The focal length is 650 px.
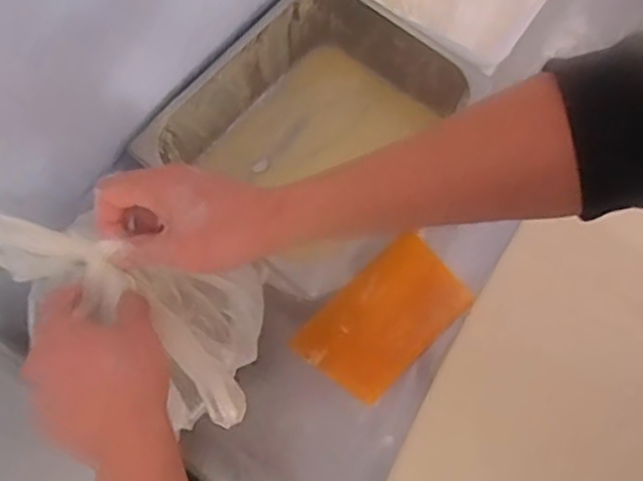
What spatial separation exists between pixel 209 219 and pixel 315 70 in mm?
443

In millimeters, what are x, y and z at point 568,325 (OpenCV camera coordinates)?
(265, 92, 698)

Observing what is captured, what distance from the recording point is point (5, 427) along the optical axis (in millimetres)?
608

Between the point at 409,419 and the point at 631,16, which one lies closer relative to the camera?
the point at 409,419

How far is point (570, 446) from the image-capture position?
680 mm

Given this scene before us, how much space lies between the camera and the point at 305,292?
0.641 meters

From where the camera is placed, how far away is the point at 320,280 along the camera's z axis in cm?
63.8

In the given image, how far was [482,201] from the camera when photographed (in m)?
0.419

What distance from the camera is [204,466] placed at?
2.237 feet

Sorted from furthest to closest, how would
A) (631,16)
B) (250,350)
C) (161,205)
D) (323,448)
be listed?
1. (631,16)
2. (323,448)
3. (250,350)
4. (161,205)

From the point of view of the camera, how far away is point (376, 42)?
0.795 metres

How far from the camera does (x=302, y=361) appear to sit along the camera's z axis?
2.342 feet

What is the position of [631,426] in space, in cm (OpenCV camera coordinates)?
(32.2, 19.3, 67.6)

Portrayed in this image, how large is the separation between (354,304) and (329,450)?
15.7 centimetres

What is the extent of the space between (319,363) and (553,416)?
0.254 m

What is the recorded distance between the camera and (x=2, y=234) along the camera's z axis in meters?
0.502

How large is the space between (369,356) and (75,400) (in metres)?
0.378

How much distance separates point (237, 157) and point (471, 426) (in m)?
0.413

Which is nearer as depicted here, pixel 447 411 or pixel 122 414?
pixel 122 414

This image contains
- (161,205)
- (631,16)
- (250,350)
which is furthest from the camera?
(631,16)

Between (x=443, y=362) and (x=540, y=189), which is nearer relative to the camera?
(x=540, y=189)

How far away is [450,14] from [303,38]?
7.16 inches

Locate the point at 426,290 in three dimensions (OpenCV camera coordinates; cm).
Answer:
(11.6, 5.6, 72.1)
